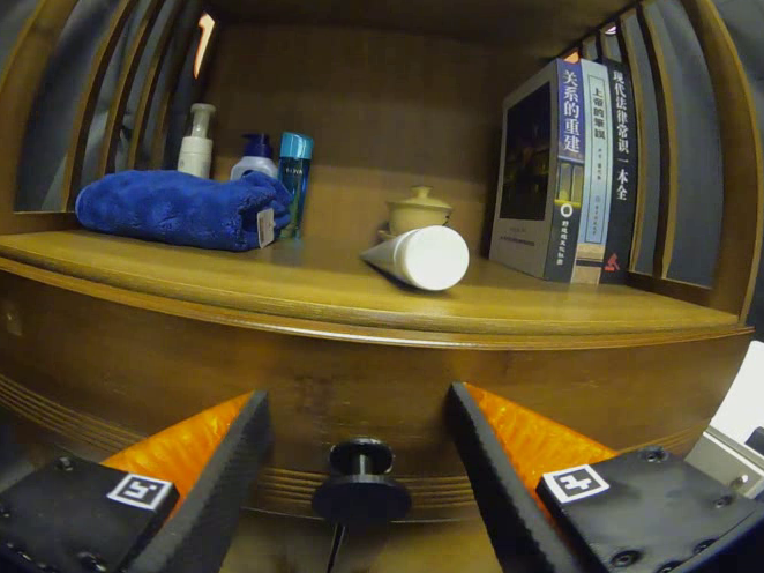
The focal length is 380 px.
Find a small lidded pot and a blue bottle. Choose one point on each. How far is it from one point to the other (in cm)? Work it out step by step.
Small lidded pot: pixel (417, 211), depth ≈ 43.6 cm
Blue bottle: pixel (294, 173), depth ≈ 47.4 cm
Gap across the image ≈ 16.2 cm
Depth gap = 47.4 - 43.6 = 3.8 cm
Straight-line distance = sqrt(gap across the image^2 + depth gap^2) = sqrt(16.2^2 + 3.8^2) = 16.6 cm
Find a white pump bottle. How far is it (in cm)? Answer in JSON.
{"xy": [197, 142], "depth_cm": 47.2}
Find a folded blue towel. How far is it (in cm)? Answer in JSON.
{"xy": [182, 207], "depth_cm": 26.7}
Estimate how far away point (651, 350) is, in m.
0.15
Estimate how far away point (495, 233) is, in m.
0.46
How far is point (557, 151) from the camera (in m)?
0.30
